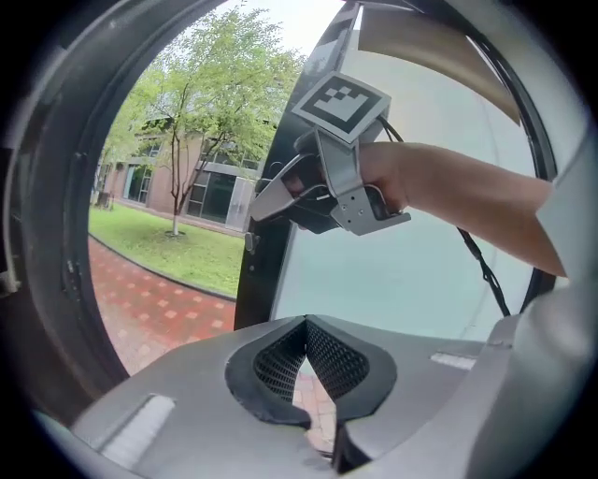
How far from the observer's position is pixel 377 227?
11.7cm

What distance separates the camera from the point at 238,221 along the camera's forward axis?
642.6 centimetres

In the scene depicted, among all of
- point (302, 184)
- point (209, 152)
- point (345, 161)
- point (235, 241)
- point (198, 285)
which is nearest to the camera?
point (345, 161)

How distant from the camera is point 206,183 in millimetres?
6017

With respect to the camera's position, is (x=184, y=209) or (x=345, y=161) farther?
(x=184, y=209)

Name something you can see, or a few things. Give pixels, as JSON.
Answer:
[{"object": "tree", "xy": [201, 103]}]

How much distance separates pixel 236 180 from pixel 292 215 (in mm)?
7302

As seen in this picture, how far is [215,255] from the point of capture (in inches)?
106.02

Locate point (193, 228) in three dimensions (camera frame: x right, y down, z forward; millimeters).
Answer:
(-3895, -396, 4417)

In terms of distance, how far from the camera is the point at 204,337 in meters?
0.912

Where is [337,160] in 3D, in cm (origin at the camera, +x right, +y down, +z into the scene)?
(3.0, -6.3, 10.2)

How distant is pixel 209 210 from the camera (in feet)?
20.397

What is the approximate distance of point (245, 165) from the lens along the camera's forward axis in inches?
227.01

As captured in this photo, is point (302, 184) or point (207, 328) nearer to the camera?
point (302, 184)

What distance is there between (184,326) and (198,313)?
0.736 feet

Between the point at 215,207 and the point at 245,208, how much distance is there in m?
1.571

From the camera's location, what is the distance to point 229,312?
4.374ft

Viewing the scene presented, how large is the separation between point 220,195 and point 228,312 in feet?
21.212
